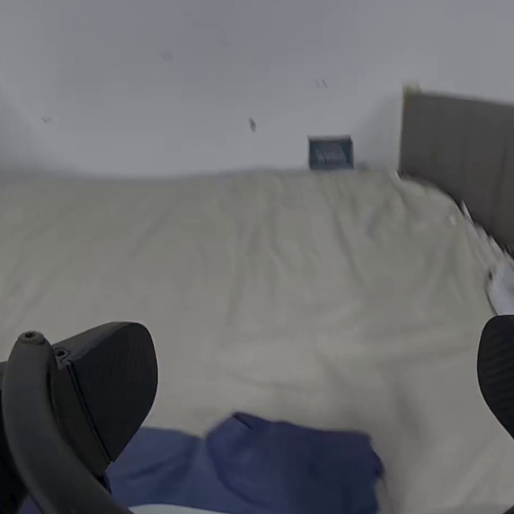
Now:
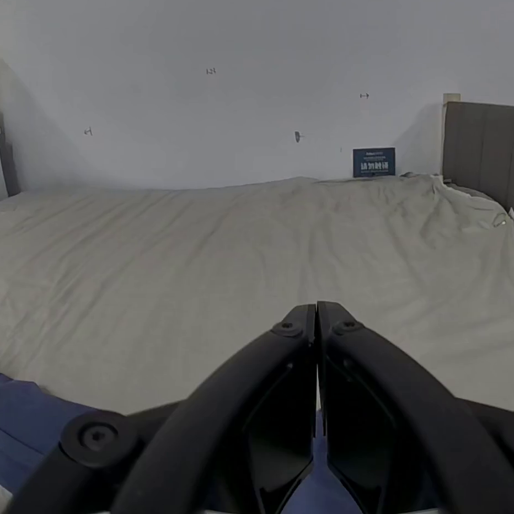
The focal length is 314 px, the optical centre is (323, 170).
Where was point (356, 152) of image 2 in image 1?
[312, 142]
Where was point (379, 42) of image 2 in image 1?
[339, 31]
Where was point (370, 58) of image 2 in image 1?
[329, 46]
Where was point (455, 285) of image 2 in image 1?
[395, 285]
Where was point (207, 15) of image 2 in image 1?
[165, 1]
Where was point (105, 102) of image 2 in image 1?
[63, 89]
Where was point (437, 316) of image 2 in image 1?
[372, 318]
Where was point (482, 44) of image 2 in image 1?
[447, 35]
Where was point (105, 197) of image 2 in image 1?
[62, 187]
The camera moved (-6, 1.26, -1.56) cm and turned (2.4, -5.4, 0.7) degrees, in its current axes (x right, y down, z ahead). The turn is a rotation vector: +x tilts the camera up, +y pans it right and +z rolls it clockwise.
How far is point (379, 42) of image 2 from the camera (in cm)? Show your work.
In image 1: (339, 31)
Lens distortion: too large to triangulate
Estimated depth ≈ 117.1 cm
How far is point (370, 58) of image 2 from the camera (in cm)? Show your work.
In image 1: (329, 46)
Lens distortion: too large to triangulate
Estimated depth ≈ 118.4 cm
